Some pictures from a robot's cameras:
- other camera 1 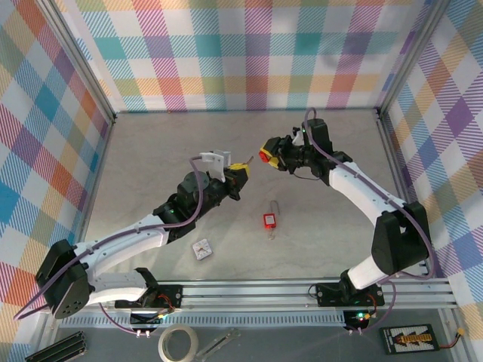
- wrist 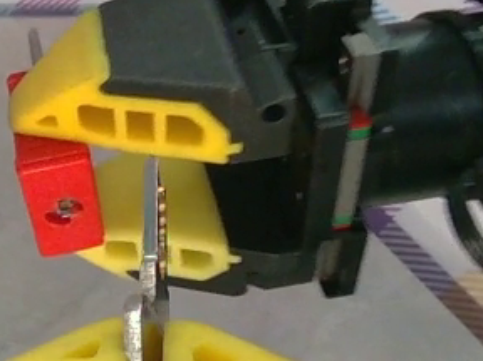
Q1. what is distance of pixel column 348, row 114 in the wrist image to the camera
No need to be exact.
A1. Around 17 cm.

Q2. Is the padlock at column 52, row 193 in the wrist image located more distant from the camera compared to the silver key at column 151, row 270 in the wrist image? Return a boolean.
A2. True

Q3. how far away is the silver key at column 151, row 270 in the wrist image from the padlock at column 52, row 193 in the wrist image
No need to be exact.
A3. Around 9 cm.

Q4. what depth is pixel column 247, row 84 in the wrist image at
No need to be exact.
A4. Around 16 cm.

